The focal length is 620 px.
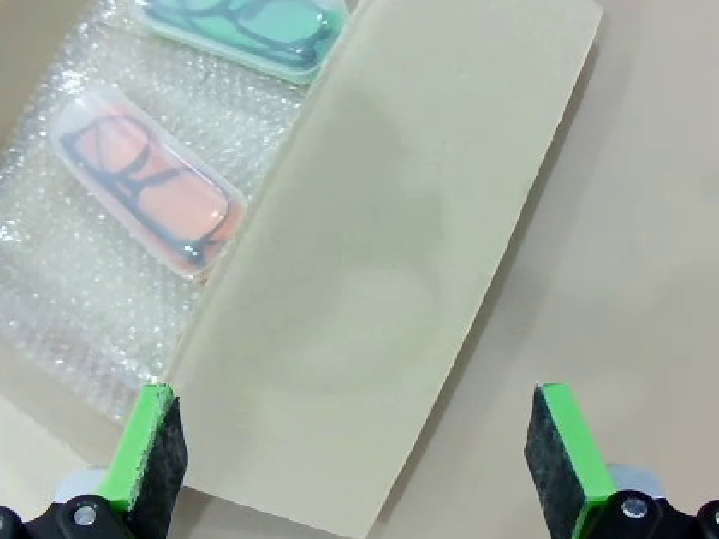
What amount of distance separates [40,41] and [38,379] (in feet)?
0.789

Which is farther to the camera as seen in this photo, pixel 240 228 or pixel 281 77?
pixel 281 77

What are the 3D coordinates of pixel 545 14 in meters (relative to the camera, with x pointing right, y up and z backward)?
(0.101, 0.140, -0.312)

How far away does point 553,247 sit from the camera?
33.4 centimetres

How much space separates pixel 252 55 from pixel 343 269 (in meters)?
0.166

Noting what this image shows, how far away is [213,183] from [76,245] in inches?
4.33

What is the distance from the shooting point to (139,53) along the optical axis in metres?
0.411

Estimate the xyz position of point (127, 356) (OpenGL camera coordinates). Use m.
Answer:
(-0.145, -0.055, -0.367)

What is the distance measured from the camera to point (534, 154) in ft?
1.035

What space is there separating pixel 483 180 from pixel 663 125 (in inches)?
5.11

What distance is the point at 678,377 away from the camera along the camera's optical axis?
1.000 feet

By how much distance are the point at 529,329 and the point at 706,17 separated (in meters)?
0.241

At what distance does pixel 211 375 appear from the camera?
26.6 cm

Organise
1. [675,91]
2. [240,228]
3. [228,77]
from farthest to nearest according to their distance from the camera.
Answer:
[228,77]
[675,91]
[240,228]

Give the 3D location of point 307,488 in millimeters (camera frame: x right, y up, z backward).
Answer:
(-26, -105, -286)

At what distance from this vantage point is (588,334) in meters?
0.320

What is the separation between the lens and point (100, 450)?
26.8 centimetres

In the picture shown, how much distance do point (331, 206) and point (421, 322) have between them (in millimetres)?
72

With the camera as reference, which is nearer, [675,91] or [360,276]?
[360,276]

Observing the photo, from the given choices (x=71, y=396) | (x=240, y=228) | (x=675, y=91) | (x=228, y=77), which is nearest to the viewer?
(x=240, y=228)

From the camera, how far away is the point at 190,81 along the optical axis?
396mm

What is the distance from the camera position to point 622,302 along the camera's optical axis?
1.049 feet

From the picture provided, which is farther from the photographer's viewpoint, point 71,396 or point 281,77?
point 281,77
